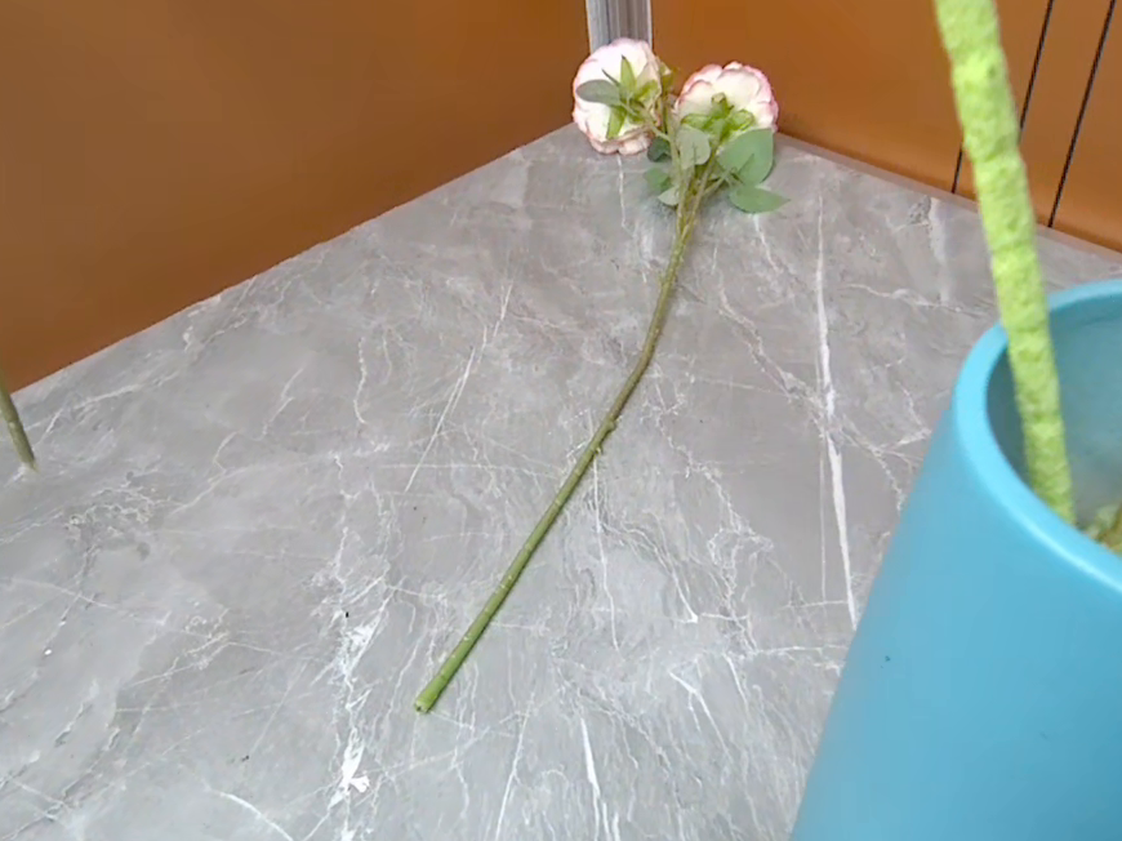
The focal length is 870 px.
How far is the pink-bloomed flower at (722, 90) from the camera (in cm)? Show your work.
Real span ≈ 6.9 cm
Endpoints: (683, 83), (776, 101)
Span in pixels = √((776 - 683)² + (101 - 83)²) = 95 px
Depth = focal length · real span / span in pixels = 870 · 6.9 / 95 = 63.2 cm
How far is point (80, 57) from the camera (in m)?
0.571
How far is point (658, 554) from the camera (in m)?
0.408
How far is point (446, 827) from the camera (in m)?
0.330
